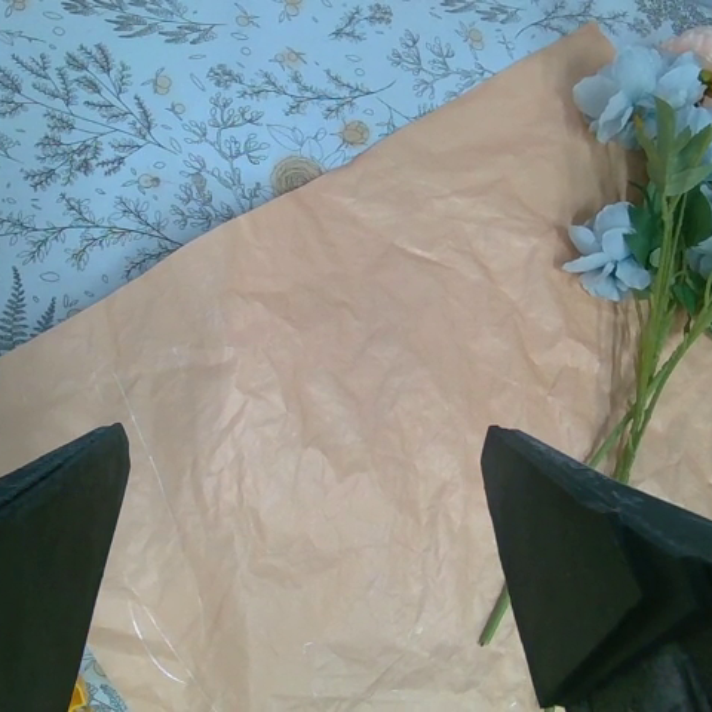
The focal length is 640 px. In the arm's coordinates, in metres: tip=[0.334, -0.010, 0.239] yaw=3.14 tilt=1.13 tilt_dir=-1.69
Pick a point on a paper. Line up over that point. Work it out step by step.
Paper: at (368, 322)
Going straight down, the gripper lands at: (213, 485)
Error right in the image ≈ 0.092 m
Error up in the image ≈ 0.100 m
Image right, in the arm's axes = (cos(yaw), sin(yaw)) = (cos(3.14), sin(3.14)) = (-1.000, 0.002)
Image up, in the arm's axes = (-sin(yaw), cos(yaw)) = (-0.002, -1.000)
Move = error right * image right + error up * image up = 0.092 * (-1.000, 0.002) + 0.100 * (-0.002, -1.000) = (-0.092, -0.100) m
Goal = tip + move = (0.334, -0.010) + (-0.092, -0.100) = (0.242, -0.110) m
Length of the move = sqrt((-0.092)^2 + (-0.100)^2) = 0.136 m
Lined up before the move (within 0.02 m)? 0.136 >= 0.02, so no
